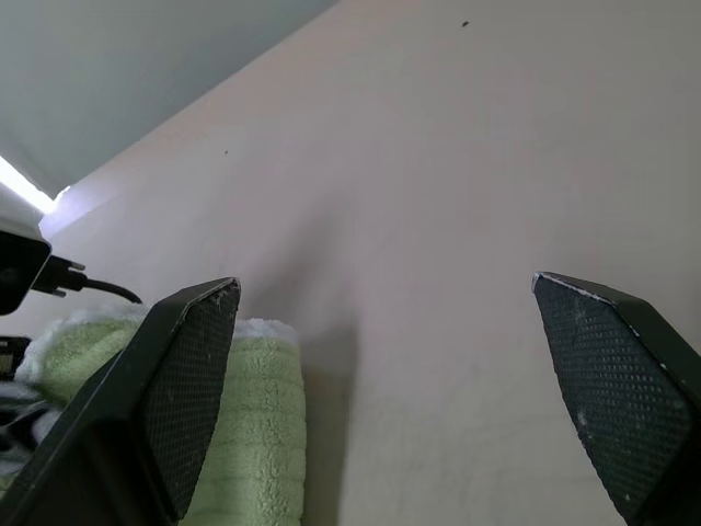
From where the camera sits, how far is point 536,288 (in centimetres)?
10.4

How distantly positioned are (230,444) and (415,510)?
74 mm

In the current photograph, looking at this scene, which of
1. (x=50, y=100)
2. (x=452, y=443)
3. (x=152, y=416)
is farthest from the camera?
(x=50, y=100)

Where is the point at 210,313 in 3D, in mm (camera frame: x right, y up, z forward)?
(-26, -10, 84)

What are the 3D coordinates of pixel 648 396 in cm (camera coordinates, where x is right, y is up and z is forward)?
(4.6, -2.0, 6.4)

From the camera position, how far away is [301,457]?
176mm

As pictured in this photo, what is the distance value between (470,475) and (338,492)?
54mm

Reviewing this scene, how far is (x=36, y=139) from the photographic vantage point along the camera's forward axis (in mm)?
932

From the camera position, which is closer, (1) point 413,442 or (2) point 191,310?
(2) point 191,310

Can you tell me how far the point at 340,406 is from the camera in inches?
7.62

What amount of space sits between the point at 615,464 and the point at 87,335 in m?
0.192

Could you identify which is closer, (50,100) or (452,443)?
(452,443)

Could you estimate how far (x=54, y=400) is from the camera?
0.577ft

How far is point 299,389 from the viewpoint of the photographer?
0.187 m

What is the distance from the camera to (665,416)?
0.061m

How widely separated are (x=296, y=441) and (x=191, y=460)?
11.0 centimetres

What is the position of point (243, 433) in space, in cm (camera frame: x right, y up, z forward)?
(-4.0, -6.7, 16.8)

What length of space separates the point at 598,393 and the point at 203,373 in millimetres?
71

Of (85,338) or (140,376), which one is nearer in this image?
(140,376)

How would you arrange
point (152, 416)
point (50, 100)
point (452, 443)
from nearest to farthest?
point (152, 416) < point (452, 443) < point (50, 100)

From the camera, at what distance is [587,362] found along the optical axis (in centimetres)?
8.0

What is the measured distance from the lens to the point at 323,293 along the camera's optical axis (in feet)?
0.804

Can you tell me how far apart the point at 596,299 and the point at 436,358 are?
10.9cm
